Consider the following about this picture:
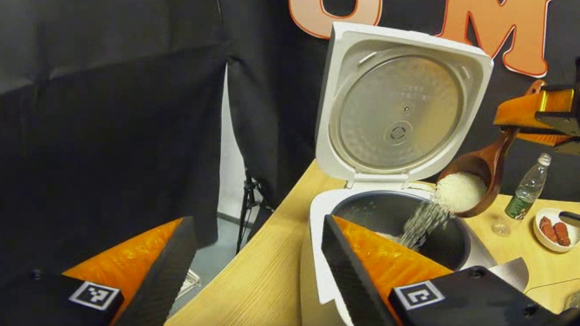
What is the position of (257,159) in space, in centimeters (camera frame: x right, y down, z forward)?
(-13.7, -1.7, 115.1)

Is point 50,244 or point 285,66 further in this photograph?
point 285,66

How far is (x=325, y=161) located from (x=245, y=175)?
854mm

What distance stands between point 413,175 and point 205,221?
1038mm

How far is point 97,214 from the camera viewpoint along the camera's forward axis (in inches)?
23.08

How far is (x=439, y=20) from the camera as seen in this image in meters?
0.571

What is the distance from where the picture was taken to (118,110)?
542 millimetres

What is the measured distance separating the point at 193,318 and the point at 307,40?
881 millimetres

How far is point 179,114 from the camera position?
788mm

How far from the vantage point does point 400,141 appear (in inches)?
16.10

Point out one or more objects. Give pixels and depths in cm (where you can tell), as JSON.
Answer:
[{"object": "open rice cooker", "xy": [393, 212], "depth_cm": 45.1}, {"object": "wooden spoon", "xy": [470, 177]}]

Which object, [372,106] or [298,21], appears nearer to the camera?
[372,106]

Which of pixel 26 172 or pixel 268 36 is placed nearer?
pixel 26 172

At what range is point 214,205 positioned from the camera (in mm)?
1271

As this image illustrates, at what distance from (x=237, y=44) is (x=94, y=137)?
62.3 cm

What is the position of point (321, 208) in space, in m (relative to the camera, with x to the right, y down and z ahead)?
(0.046, 0.076, 0.401)

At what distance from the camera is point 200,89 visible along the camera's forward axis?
0.843 metres

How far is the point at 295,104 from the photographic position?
0.968 meters
